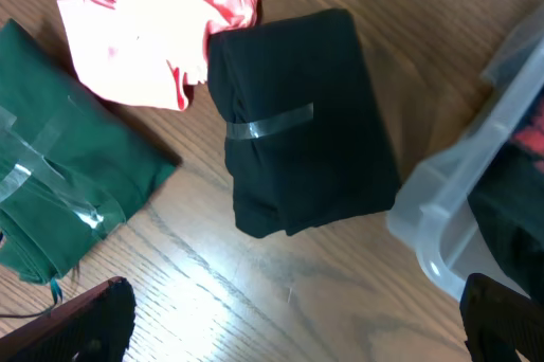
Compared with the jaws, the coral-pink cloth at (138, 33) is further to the left in the image.
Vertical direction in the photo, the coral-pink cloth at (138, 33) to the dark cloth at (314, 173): down.
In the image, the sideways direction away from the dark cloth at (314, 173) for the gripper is left.
